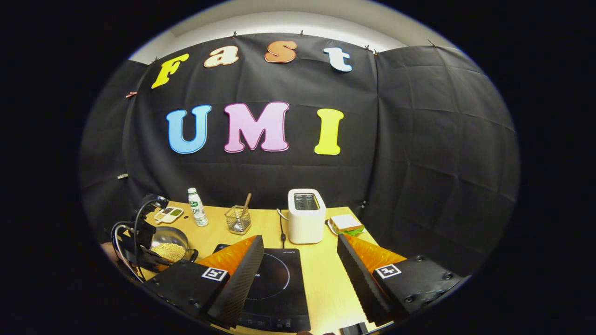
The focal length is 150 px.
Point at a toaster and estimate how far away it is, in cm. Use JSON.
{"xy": [307, 208], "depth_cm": 51.8}
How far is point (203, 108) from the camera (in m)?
0.701
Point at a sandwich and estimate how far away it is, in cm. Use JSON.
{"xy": [344, 224], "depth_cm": 56.2}
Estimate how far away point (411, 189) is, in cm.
70.6
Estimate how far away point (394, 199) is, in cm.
82.7
